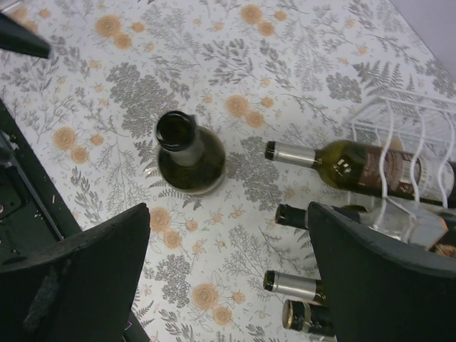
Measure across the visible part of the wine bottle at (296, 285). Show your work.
True size ≈ 2.6 cm
Edges: (294, 296), (298, 276)
Size in the image = √((298 − 294)² + (296 − 276)²) = 20 px
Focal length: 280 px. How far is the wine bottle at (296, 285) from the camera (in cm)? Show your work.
Distance = focal length × true size ÷ size in the image = 280 × 2.6 ÷ 20 = 36.4 cm
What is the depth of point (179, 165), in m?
0.257
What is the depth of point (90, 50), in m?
0.502
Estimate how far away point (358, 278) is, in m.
0.091
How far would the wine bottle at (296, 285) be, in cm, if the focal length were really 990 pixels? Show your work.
Distance = focal length × true size ÷ size in the image = 990 × 2.6 ÷ 20 = 128.7 cm
